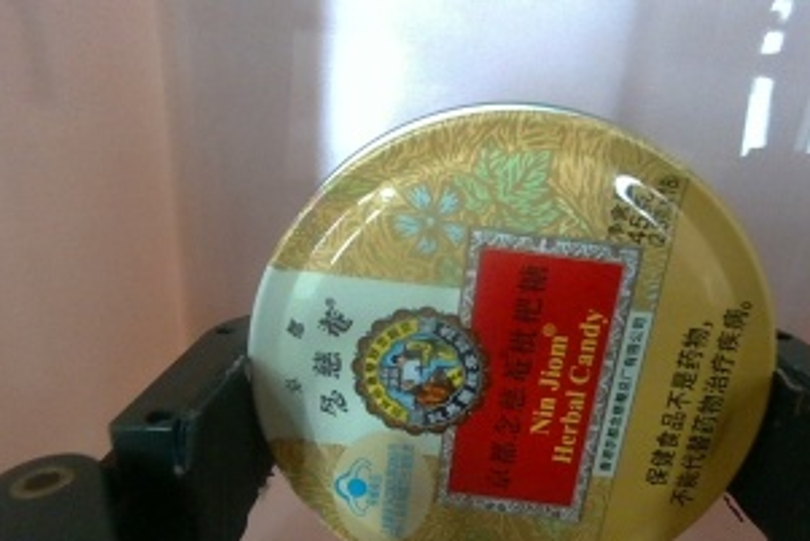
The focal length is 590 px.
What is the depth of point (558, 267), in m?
0.074
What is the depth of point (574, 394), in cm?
7.9
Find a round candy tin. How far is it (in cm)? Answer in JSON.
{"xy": [515, 318], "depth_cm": 7.6}
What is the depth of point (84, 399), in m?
0.151
